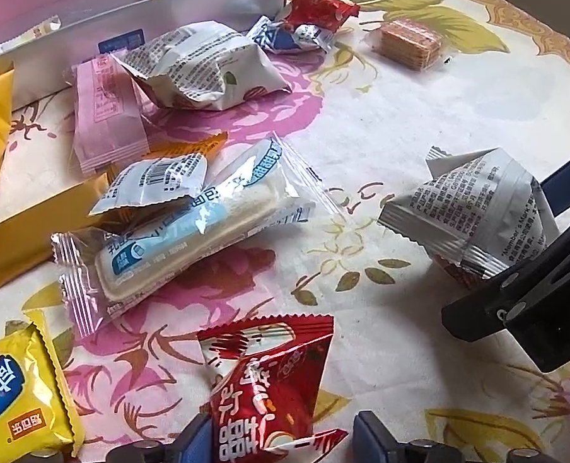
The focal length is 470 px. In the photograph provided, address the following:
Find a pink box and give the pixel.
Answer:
(113, 31)

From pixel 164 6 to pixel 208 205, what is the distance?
17.8 centimetres

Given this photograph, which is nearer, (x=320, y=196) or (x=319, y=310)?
(x=319, y=310)

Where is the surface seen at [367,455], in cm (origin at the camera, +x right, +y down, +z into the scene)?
(2.3, 6.1, 11.7)

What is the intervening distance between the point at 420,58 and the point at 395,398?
0.23 meters

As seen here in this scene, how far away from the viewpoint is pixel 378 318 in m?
0.18

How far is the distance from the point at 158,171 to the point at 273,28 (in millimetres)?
156

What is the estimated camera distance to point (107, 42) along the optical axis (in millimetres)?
280

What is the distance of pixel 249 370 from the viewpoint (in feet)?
0.45

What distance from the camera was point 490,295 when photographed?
145mm

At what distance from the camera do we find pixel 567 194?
0.653ft

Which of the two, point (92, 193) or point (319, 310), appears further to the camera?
point (92, 193)

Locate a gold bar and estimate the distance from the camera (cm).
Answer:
(5, 258), 19.7 cm

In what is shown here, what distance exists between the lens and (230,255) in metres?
0.20

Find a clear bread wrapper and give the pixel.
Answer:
[188,233]

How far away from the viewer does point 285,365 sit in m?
0.14

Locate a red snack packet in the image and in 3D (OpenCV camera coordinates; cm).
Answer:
[267, 410], at (-0.5, 5.1, 12.8)

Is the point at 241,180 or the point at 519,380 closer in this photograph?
the point at 519,380

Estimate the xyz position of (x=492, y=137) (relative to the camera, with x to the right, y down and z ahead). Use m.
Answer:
(0.123, -0.060, 0.260)

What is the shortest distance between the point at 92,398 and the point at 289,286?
3.65 inches

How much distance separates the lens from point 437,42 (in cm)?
29.9
